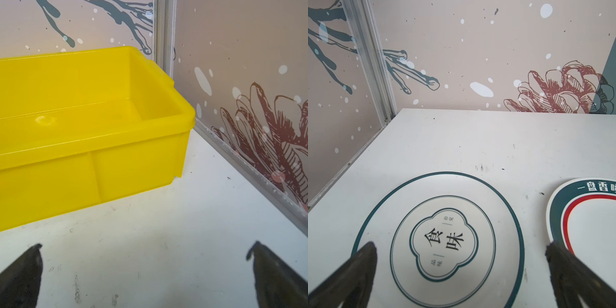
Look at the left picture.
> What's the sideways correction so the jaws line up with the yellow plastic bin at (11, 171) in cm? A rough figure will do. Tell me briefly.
About 11cm left, I think.
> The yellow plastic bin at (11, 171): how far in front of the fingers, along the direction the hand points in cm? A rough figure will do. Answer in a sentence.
I'd say 9cm.
